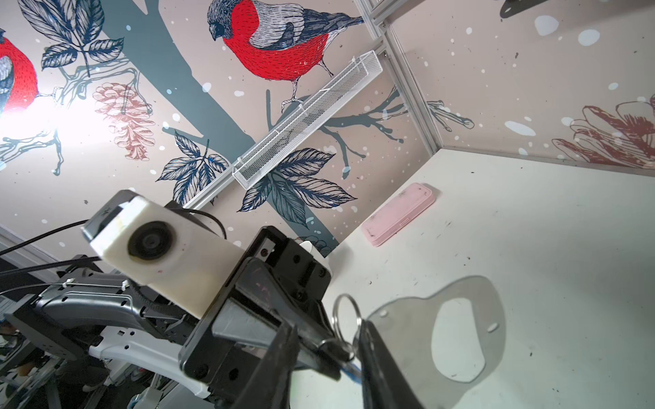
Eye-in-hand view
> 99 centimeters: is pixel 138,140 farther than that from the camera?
nope
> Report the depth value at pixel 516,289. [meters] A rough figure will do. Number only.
0.36
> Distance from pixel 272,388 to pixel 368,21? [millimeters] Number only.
775
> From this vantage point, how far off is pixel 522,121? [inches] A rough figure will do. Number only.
20
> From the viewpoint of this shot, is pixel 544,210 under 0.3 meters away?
nope
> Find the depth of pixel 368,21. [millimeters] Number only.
632
